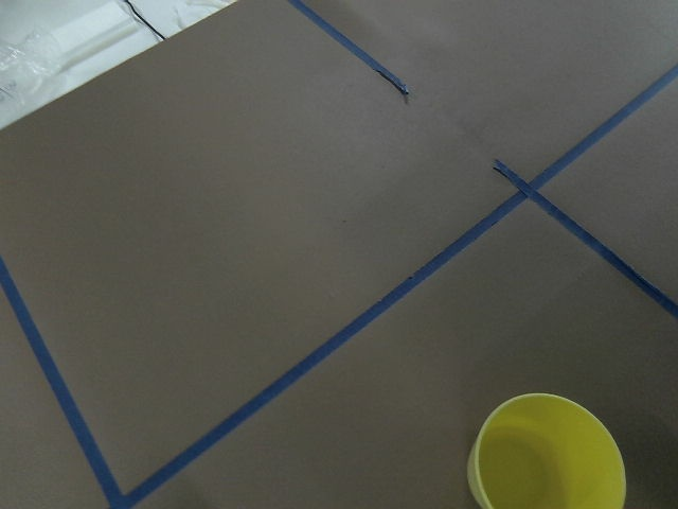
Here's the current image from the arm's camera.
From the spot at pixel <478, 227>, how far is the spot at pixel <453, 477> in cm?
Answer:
19.6 centimetres
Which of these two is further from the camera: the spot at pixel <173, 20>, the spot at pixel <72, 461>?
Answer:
the spot at pixel <173, 20>
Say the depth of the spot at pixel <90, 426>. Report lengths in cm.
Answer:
35.6 centimetres
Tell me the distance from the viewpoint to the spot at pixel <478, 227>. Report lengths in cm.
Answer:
41.5 centimetres
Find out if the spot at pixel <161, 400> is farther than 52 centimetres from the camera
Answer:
no
